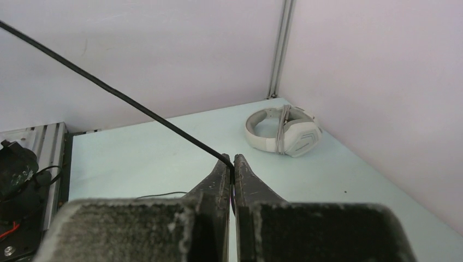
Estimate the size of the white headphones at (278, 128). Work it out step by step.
Real span ≈ 20.9 cm
Edge pixels: (246, 121), (321, 137)
Span in pixels = √((321 - 246)² + (137 - 121)²) = 77 px
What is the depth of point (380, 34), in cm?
54.2
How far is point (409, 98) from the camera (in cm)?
51.4
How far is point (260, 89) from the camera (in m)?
0.942
